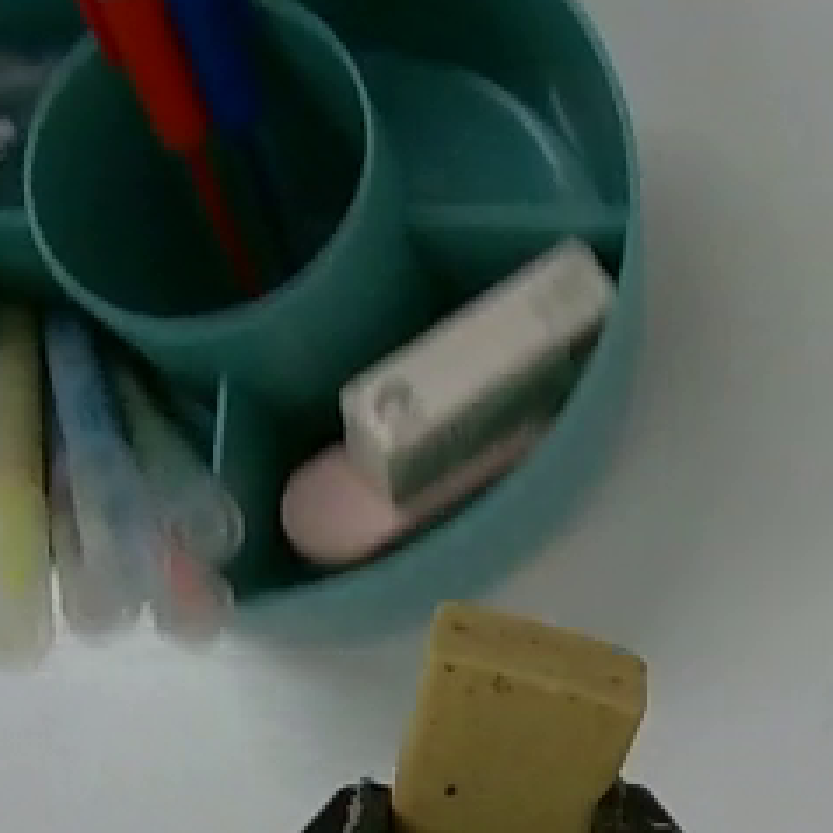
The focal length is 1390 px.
Which is nearer to bumping into the bottom border of the picture: the white eraser block seen at x=488, y=372 or the pink eraser seen at x=341, y=519?
The pink eraser
In a left-right flipped copy of this picture, which side would the white eraser block seen at x=488, y=372 be on relative to the pink eraser seen at x=341, y=519, left or right?
Left
After rotating the image 180 degrees, does the pink eraser seen at x=341, y=519 appear to the left of the white eraser block seen at x=488, y=372?
No
